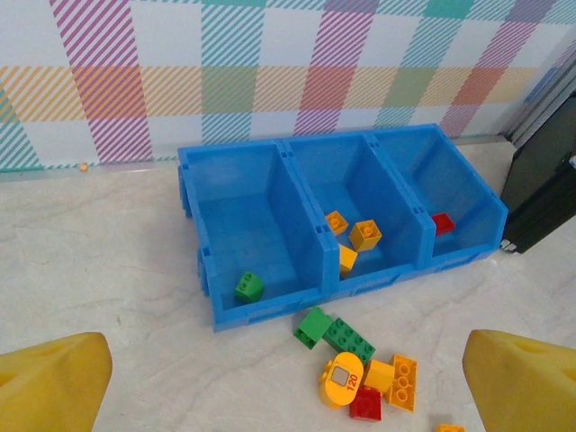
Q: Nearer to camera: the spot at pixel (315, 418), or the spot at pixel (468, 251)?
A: the spot at pixel (315, 418)
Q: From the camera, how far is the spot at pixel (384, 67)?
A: approx. 625 mm
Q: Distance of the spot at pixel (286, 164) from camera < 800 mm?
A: yes
